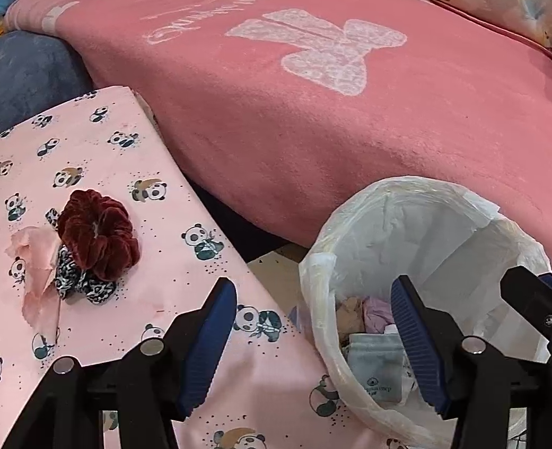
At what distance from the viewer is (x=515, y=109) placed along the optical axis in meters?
0.37

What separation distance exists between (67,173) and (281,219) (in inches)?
11.07

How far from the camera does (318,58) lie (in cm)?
36.6

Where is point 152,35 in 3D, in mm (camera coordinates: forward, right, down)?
(387, -185, -262)

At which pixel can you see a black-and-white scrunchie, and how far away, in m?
[77, 281], 0.209 m

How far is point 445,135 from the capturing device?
31.1 centimetres

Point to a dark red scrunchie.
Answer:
[98,233]

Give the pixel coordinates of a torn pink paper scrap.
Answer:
(37,270)

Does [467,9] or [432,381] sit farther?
[467,9]

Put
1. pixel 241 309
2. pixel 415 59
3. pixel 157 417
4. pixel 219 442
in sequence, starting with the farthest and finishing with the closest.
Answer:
pixel 415 59
pixel 241 309
pixel 219 442
pixel 157 417

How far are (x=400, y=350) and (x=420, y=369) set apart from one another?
33.1 cm

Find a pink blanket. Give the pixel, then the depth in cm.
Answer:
(334, 90), 33.1 cm

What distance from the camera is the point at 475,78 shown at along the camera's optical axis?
405 millimetres

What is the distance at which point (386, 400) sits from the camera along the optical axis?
338 millimetres

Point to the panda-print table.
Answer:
[11,404]

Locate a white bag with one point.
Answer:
[425, 233]

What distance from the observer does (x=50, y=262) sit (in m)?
0.21

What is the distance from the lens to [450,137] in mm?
311

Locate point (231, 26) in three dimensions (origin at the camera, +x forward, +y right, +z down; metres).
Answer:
(0.409, -0.072, -0.284)

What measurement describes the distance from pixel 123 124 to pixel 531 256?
1.520 ft

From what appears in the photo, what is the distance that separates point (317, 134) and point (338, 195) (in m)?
0.08

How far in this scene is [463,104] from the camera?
0.35 metres

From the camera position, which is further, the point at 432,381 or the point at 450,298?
the point at 450,298
